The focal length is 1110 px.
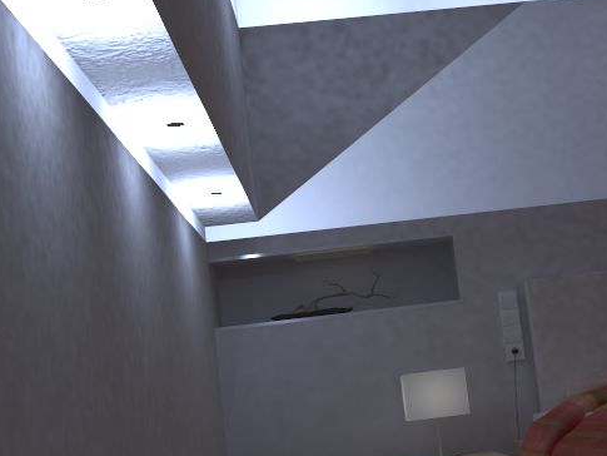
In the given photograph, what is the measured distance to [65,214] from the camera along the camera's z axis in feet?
7.40

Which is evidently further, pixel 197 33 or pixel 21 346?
pixel 197 33

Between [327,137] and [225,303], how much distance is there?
0.86 meters

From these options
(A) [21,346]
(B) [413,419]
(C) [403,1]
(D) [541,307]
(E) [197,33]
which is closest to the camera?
(A) [21,346]

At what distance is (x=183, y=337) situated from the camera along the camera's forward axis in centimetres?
366

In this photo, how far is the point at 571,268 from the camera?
14.9 ft

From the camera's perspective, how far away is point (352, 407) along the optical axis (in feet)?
14.8

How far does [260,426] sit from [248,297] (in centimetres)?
64

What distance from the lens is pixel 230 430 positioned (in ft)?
14.8

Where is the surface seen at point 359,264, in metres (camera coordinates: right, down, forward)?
(0.25, 0.16, 4.90)

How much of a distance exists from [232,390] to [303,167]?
96cm

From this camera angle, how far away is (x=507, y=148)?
4.65 m

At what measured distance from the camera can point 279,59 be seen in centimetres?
476

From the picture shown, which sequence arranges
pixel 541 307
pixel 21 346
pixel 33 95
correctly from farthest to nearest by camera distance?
pixel 541 307 > pixel 33 95 > pixel 21 346

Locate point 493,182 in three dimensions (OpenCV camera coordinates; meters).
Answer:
(0.80, -0.19, 4.63)

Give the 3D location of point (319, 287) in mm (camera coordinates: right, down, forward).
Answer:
(74, 261, 4890)

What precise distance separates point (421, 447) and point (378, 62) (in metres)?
1.63

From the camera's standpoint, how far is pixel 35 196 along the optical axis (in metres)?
2.05

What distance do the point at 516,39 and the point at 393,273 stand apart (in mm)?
1147

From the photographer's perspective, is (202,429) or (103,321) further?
(202,429)

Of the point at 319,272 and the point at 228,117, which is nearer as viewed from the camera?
the point at 228,117

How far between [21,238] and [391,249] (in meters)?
3.10

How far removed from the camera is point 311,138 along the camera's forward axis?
185 inches
